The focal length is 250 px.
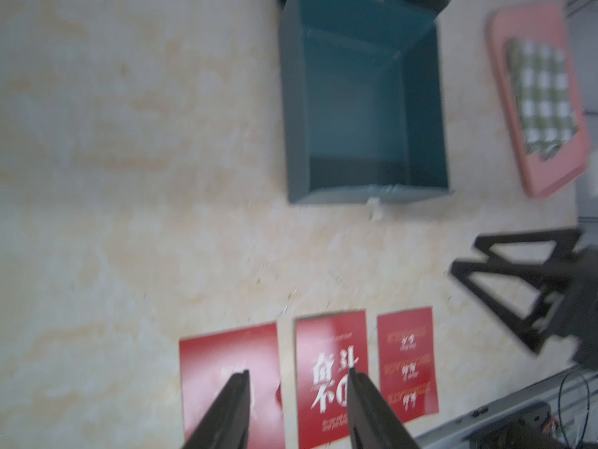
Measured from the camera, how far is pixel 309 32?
30.3 cm

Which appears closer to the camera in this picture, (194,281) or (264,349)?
(194,281)

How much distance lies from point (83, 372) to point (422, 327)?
38.0 centimetres

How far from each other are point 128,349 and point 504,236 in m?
0.365

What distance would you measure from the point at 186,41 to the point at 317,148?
0.165 m

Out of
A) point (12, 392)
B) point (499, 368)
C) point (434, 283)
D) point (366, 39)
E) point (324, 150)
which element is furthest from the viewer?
point (499, 368)

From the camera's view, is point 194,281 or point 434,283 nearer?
point 194,281

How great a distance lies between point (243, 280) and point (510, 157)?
0.484 m

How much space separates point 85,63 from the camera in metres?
0.215

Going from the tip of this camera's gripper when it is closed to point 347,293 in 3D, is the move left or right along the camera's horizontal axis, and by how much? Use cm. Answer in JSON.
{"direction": "right", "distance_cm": 6.1}

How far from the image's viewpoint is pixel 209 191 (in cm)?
24.9

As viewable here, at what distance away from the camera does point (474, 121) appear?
0.414 m

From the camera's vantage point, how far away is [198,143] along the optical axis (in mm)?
248

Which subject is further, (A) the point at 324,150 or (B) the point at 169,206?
(A) the point at 324,150

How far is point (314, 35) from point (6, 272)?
1.194 feet

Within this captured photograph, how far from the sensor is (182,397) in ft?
0.740

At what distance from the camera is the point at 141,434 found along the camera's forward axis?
8.27 inches

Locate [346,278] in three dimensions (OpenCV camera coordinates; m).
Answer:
(0.057, 0.063, 0.305)

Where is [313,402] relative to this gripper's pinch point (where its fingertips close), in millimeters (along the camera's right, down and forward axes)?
(19, 134, 184)

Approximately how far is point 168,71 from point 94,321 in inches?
8.76

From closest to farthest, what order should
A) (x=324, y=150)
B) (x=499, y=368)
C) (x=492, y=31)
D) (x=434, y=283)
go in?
(x=324, y=150)
(x=434, y=283)
(x=499, y=368)
(x=492, y=31)

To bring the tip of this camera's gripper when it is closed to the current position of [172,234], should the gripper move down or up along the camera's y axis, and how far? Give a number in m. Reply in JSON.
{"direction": "up", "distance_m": 0.046}

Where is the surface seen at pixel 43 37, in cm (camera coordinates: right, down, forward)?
(-21.0, -14.3, 20.5)

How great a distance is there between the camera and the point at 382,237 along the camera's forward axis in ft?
1.079

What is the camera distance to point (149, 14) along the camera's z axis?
23.9 centimetres

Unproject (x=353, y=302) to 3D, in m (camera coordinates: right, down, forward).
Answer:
(0.066, 0.090, 0.307)

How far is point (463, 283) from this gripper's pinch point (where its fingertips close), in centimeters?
18.4
